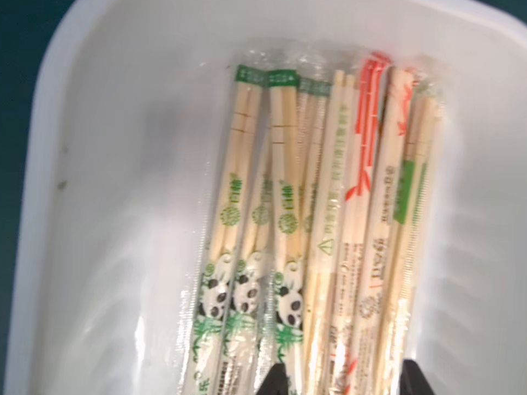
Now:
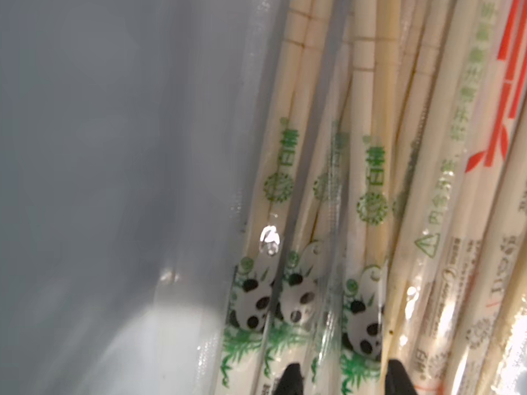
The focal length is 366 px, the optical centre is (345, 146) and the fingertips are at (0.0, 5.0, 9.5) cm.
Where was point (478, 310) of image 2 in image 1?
[365, 291]
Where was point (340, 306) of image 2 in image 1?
[273, 293]
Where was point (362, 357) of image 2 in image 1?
[289, 328]
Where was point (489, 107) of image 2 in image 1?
[354, 160]
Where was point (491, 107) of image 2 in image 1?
[356, 160]
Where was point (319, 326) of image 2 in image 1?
[262, 313]
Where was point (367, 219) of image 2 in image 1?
[286, 231]
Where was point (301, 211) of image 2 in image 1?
[246, 231]
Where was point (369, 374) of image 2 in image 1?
[295, 339]
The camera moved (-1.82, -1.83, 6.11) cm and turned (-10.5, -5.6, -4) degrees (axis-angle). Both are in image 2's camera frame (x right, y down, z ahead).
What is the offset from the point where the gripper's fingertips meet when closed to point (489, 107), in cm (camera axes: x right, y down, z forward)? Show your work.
Same point in image 1: (354, 160)
Lens distortion: small
With the camera's turn undone = (354, 160) rotated by (10.5, 5.6, 4) degrees = (392, 94)
Shift in x = 392 - 489 = -97 px
Pixels from centre = 392 - 345 = 47 px
Depth = (focal length * move right - pixels from centre * move ahead) / shift = (366 * (-1.82) - 47 * 6.11) / (-97) = (-666.12 - 287.17) / (-97) = -953.29 / (-97) = 9.8 cm
Right of the camera = (x - centre x) * depth / focal length = (489 - 345) * 9.8 / 366 = 3.9 cm
Down from the camera = (y - centre y) * depth / focal length = (107 - 146) * 9.8 / 366 = -1.0 cm
From the fingertips = (right, down, depth) - fingertips = (3.9, -1.0, 9.8) - (0.0, 5.0, 9.5) = (3.9, -6.0, 0.3) cm
Between the fingers? no
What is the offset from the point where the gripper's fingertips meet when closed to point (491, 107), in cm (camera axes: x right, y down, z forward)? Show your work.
Same point in image 1: (356, 160)
Lens distortion: small
With the camera's turn undone = (356, 160) rotated by (10.5, 5.6, 4) degrees = (394, 94)
Shift in x = 394 - 491 = -97 px
Pixels from centre = 394 - 345 = 49 px
Depth = (focal length * move right - pixels from centre * move ahead) / shift = (366 * (-1.82) - 49 * 6.11) / (-97) = (-666.12 - 299.39) / (-97) = -965.51 / (-97) = 10.0 cm
Right of the camera = (x - centre x) * depth / focal length = (491 - 345) * 10.0 / 366 = 4.0 cm
Down from the camera = (y - centre y) * depth / focal length = (107 - 146) * 10.0 / 366 = -1.1 cm
From the fingertips = (right, down, depth) - fingertips = (4.0, -1.1, 10.0) - (0.0, 5.0, 9.5) = (4.0, -6.1, 0.5) cm
Between the fingers? no
